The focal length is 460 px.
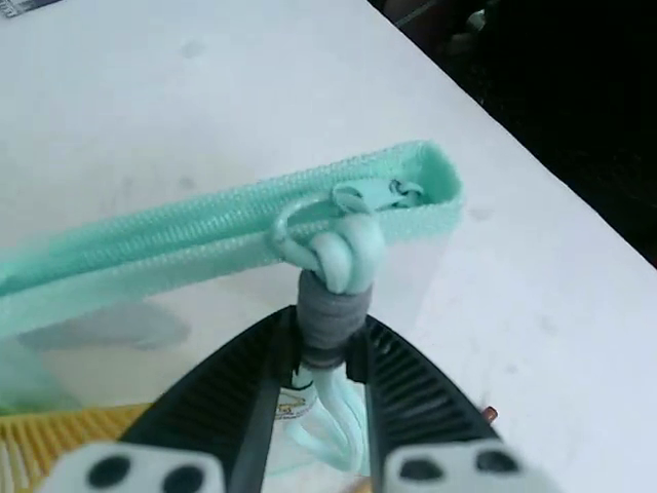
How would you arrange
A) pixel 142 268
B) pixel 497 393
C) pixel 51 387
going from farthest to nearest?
pixel 497 393, pixel 51 387, pixel 142 268

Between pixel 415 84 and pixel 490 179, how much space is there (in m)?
0.111

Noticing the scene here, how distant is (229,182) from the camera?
0.343 meters

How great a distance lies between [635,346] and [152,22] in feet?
1.564

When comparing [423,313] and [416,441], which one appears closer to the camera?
[416,441]

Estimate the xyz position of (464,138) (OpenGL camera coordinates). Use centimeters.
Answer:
(11.3, 9.7, -41.4)

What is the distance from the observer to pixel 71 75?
346mm

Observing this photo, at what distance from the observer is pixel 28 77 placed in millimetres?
336

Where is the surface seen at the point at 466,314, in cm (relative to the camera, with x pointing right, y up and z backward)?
(9.7, -5.2, -35.2)

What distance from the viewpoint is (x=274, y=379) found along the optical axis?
109 millimetres

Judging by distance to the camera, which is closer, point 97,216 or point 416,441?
point 416,441

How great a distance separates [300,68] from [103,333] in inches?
10.44

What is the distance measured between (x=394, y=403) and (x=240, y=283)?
0.231m

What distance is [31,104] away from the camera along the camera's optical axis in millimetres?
328

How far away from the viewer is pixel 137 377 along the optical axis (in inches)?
10.75

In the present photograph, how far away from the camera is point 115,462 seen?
7.4cm

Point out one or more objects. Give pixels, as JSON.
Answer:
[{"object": "pull cord", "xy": [344, 243]}, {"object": "slider", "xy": [368, 193]}]

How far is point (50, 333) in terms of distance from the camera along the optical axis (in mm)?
270
